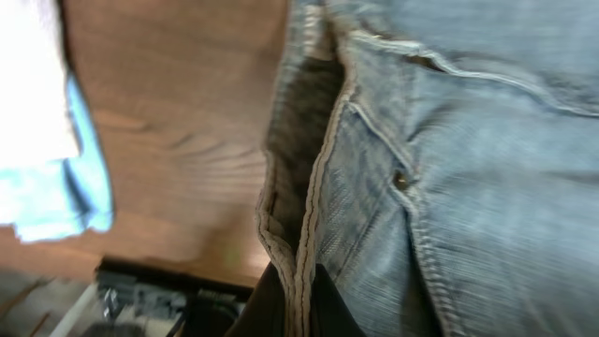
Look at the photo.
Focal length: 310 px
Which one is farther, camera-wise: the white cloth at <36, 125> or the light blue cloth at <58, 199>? the light blue cloth
